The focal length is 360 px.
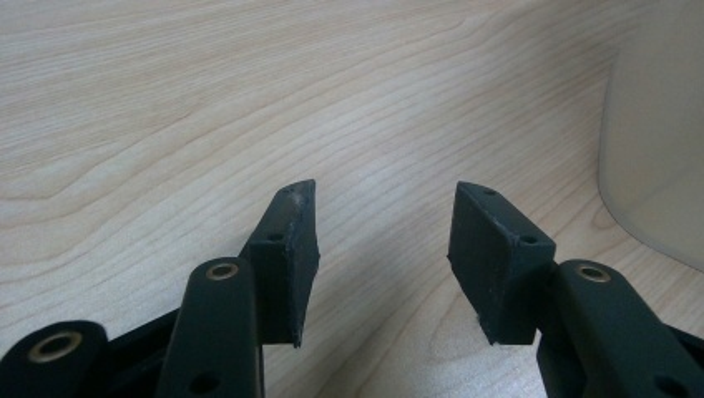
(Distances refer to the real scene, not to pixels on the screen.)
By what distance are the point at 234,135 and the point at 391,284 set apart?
0.09 meters

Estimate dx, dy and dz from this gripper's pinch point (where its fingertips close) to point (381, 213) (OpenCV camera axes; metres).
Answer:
(0.001, -0.002, 0.025)

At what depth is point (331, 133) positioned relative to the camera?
0.16m

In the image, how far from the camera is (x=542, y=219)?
0.14 metres

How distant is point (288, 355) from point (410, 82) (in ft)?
0.44

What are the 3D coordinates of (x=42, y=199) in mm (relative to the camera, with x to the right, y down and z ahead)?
(-110, 0, 127)

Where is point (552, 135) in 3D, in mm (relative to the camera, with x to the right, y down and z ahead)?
(94, -30, 169)

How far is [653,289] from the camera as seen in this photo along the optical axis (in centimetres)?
13.3

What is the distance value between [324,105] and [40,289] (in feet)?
0.40

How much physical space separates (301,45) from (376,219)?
10.5 centimetres

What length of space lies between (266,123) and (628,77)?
175mm

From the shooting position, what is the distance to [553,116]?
176 mm

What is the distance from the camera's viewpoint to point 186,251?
12.3 cm

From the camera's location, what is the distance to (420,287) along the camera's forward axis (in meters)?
0.12

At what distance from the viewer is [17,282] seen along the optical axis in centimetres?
11.2

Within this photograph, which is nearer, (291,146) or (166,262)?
(166,262)

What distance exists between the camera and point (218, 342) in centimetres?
5.4

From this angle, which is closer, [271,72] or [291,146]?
[291,146]

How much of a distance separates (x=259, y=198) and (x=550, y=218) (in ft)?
0.38

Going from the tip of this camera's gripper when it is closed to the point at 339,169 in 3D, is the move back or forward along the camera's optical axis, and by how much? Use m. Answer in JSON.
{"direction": "forward", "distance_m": 0.033}

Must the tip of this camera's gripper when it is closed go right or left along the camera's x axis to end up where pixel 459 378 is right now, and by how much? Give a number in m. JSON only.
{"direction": "right", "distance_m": 0.023}

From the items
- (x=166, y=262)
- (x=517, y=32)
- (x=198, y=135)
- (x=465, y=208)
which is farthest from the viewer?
(x=517, y=32)

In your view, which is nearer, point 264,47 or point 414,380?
point 414,380

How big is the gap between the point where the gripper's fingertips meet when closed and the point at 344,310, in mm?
32

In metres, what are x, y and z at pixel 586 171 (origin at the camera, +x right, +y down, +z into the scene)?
(0.105, -0.012, 0.160)

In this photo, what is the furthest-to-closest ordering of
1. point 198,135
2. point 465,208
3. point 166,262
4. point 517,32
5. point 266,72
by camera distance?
1. point 517,32
2. point 266,72
3. point 198,135
4. point 166,262
5. point 465,208

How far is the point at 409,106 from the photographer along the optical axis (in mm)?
169
